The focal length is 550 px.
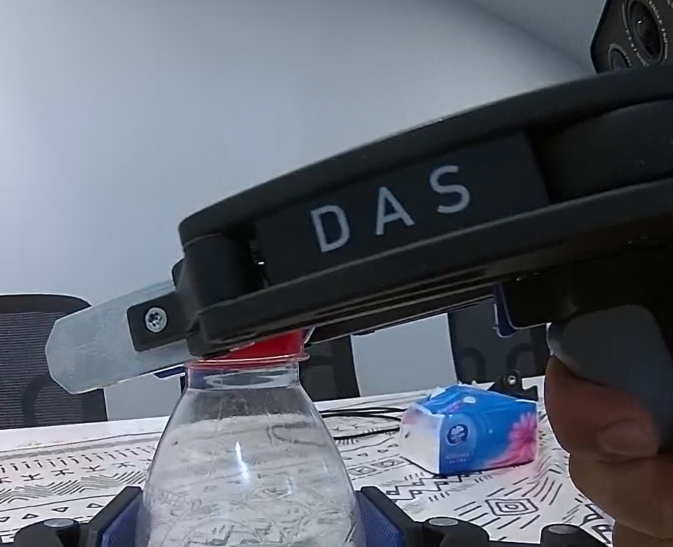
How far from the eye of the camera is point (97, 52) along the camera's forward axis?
1.799m

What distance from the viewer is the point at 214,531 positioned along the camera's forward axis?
0.329ft

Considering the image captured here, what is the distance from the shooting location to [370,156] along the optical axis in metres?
0.073

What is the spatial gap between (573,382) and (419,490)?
18.05 inches

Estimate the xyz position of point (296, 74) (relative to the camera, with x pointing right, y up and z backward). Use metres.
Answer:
(-0.146, 0.853, -2.235)

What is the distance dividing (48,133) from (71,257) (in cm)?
45.8

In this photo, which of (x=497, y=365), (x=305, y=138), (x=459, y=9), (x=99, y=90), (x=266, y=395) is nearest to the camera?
(x=266, y=395)

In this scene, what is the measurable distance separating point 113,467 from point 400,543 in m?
0.618

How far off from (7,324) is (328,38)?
1939 mm

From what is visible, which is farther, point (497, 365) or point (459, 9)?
point (459, 9)

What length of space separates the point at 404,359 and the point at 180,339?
7.121 ft

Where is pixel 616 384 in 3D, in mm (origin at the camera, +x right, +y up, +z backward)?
(63, -21, -109)

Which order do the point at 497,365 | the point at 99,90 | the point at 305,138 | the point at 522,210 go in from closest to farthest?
the point at 522,210
the point at 497,365
the point at 99,90
the point at 305,138

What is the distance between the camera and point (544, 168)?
70 millimetres

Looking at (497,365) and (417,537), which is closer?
(417,537)

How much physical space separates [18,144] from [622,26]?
1908 mm

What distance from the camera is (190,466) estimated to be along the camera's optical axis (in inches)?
4.28

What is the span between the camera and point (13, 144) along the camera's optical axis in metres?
1.599

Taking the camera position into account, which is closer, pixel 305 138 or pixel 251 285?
pixel 251 285

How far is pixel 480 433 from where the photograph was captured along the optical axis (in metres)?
0.590

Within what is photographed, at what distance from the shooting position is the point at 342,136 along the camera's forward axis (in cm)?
229.4

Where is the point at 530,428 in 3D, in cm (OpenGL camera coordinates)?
(24.0, -17.6, -61.5)

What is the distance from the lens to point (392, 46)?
101.49 inches
